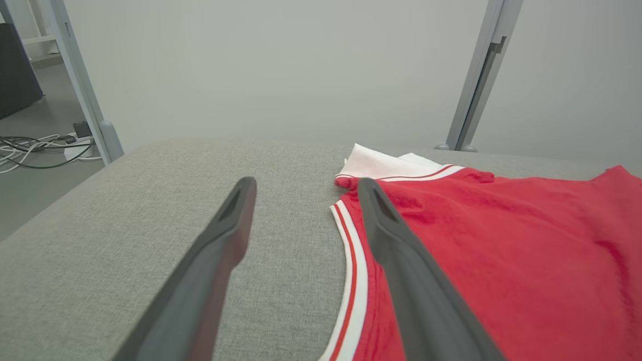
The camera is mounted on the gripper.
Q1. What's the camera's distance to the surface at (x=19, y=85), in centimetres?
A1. I'd say 136 cm.

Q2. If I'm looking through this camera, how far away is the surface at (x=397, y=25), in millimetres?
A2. That's 569 mm.

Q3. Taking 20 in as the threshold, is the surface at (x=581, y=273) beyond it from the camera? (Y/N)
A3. N

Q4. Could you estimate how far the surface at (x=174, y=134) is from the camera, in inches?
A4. Approximately 31 in.

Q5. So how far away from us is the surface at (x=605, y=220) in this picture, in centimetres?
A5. I'd estimate 26 cm.

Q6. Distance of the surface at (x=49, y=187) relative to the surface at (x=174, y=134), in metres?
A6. About 0.59 m.

